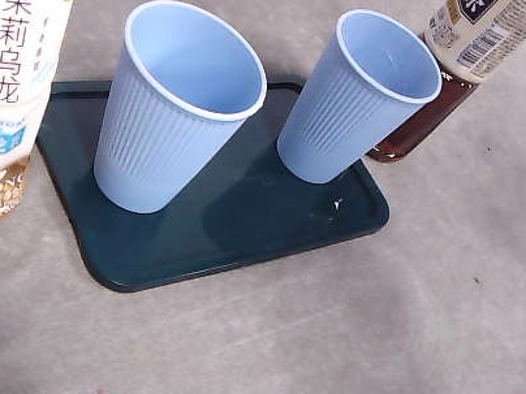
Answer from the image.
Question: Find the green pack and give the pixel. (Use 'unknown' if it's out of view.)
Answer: unknown

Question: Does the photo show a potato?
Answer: no

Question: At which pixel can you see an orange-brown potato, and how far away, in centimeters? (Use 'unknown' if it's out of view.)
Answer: unknown

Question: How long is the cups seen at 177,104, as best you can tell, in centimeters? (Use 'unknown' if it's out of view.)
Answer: around 12.2cm

